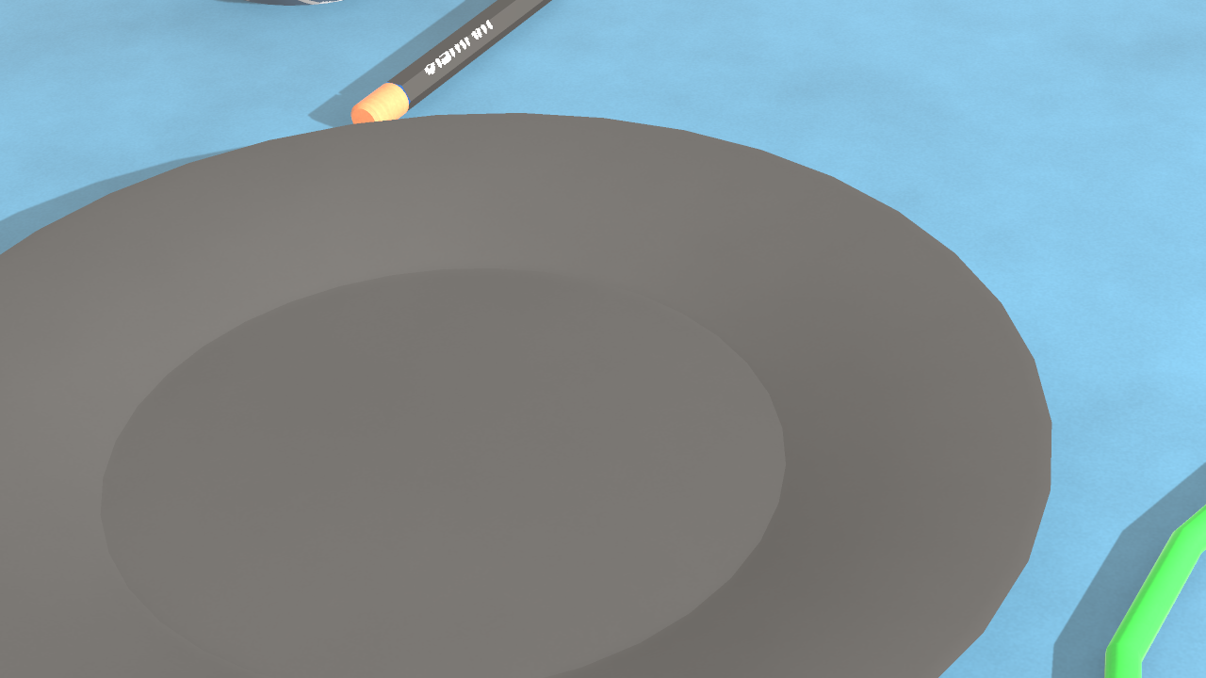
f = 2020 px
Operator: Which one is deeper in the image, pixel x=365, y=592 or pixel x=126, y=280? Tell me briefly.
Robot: pixel x=126, y=280
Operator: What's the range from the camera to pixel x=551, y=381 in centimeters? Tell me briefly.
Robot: Depth: 42.7 cm.
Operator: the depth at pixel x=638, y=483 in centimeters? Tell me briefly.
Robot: Around 39.8 cm.
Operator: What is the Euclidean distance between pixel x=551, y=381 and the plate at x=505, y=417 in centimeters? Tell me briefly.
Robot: About 1.5 cm, straight-line.
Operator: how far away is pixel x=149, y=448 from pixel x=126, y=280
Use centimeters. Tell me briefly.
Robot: About 5.4 cm.
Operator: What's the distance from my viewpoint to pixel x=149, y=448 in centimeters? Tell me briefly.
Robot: It's 41.3 cm away.
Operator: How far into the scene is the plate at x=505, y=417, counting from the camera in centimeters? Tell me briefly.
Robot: Maybe 41.7 cm.
